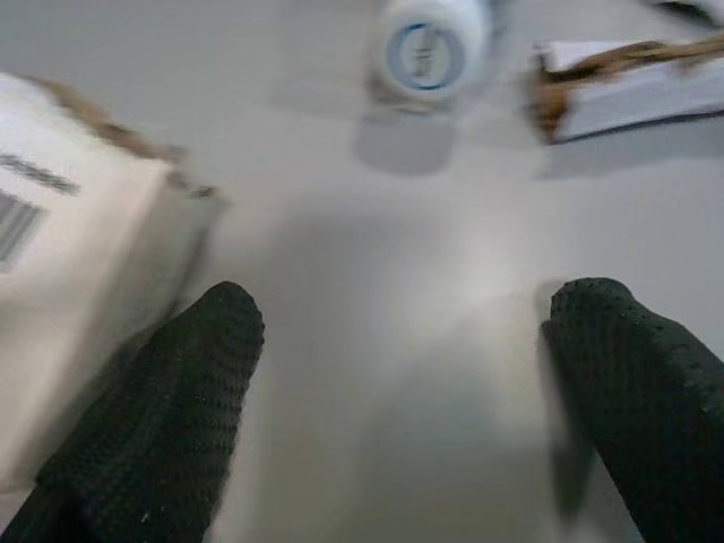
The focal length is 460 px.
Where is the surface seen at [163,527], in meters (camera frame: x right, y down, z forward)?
(-0.027, 0.035, 0.062)

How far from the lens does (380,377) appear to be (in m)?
0.097

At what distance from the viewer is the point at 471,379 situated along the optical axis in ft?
0.319

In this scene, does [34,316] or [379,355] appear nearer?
[34,316]

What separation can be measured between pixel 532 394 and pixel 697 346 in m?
0.036

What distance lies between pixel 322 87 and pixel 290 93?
1.0 centimetres

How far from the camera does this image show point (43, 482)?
5.4cm

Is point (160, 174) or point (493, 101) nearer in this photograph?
point (160, 174)

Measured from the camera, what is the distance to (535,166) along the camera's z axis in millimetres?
125

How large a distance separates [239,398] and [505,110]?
0.110 m

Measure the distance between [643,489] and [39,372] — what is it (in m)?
0.095

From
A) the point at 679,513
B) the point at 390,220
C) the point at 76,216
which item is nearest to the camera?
the point at 679,513

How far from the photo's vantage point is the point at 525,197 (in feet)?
0.394

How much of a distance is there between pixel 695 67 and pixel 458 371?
103 mm

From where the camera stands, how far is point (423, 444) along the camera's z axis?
91mm

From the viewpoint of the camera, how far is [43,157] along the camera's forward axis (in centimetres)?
8.9

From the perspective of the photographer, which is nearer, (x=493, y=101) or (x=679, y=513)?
(x=679, y=513)

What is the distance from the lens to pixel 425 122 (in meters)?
0.135

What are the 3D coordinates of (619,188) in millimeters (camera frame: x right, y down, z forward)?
(67, -22, 121)

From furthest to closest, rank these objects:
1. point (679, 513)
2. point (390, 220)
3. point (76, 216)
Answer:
point (390, 220) > point (76, 216) > point (679, 513)

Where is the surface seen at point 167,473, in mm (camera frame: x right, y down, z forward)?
(-26, 27, 61)

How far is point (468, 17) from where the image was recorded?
10.9cm

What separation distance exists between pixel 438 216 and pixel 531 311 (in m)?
0.032
